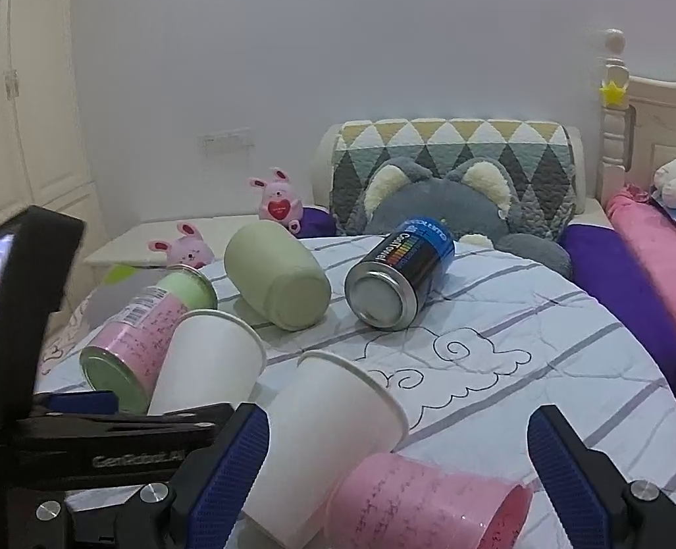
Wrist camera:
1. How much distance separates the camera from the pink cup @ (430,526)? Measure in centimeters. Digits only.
12.0
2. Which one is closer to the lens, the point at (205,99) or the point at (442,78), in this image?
point at (442,78)
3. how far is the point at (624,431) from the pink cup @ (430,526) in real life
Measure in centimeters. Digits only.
15.5
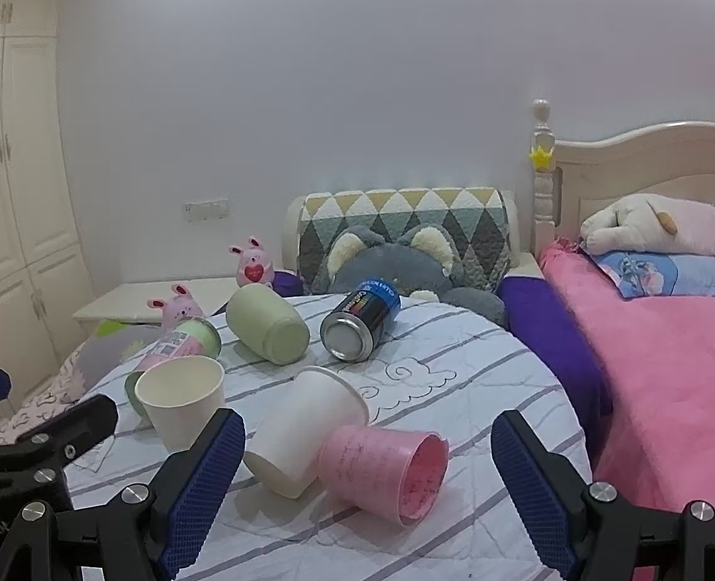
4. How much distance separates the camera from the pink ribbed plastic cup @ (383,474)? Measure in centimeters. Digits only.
21.4
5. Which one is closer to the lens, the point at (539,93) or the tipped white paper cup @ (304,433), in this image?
tipped white paper cup @ (304,433)
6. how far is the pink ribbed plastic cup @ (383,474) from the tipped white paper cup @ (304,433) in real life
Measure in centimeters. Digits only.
6.9
